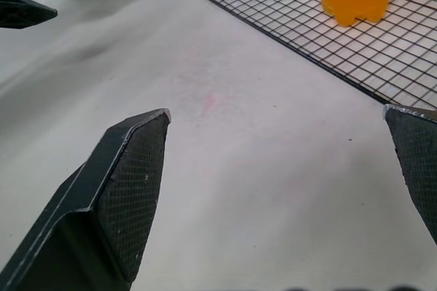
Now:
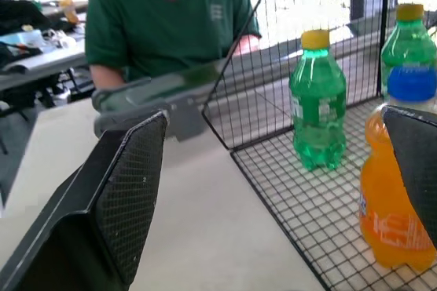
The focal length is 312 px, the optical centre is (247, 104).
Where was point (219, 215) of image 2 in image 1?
[182, 28]
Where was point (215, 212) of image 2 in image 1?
[178, 27]
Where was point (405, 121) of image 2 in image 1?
on the gripper
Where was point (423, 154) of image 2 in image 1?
on the gripper
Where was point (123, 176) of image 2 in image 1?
on the gripper
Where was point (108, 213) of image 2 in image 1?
on the gripper
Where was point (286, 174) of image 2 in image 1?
out of view
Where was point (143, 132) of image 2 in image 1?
on the gripper
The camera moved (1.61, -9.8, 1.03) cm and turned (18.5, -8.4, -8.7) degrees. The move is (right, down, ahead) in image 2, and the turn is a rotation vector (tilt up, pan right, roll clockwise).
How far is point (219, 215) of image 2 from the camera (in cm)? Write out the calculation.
Same point in image 1: (182, 28)
Lens distortion: small
Without the rotation = (182, 28) rotated by (-18.5, 8.4, 8.7) degrees = (234, 125)
Shift in y = 125 - 215 = -90 px
Pixels from centre = 125 - 104 = 21 px
Depth = (focal length * move down - pixels from centre * move ahead) / shift = (312 * (-9.8) - 21 * 1.03) / (-90) = (-3057.6 - 21.63) / (-90) = -3079.23 / (-90) = 34.2 cm
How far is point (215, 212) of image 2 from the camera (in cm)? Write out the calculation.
Same point in image 1: (178, 27)
Lens distortion: small
Without the rotation = (178, 27) rotated by (-18.5, 8.4, 8.7) degrees = (231, 124)
Shift in y = 124 - 212 = -88 px
Pixels from centre = 124 - 104 = 20 px
Depth = (focal length * move down - pixels from centre * move ahead) / shift = (312 * (-9.8) - 20 * 1.03) / (-88) = (-3057.6 - 20.6) / (-88) = -3078.2 / (-88) = 35.0 cm
